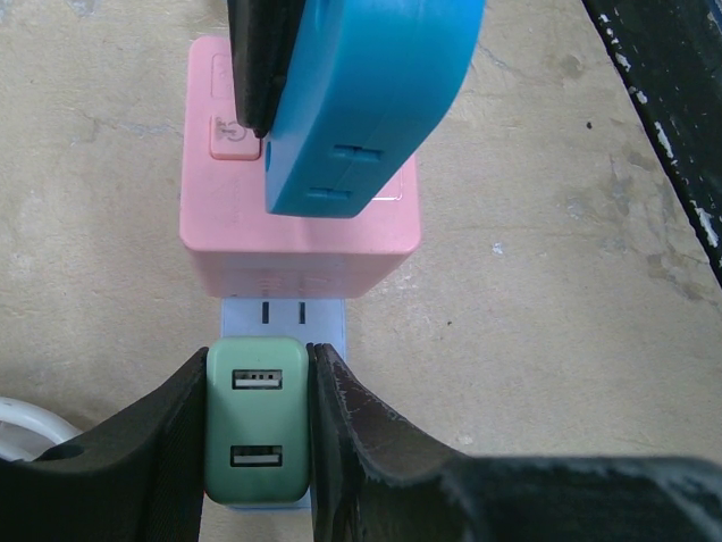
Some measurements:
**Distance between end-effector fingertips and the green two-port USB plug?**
~3.3 centimeters

